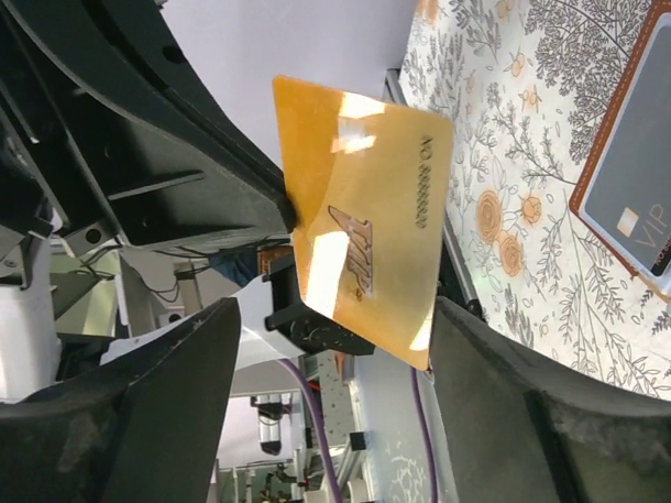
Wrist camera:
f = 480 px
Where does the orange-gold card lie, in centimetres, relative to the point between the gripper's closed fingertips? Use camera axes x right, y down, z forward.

(0.8, -4.2, -3.3)

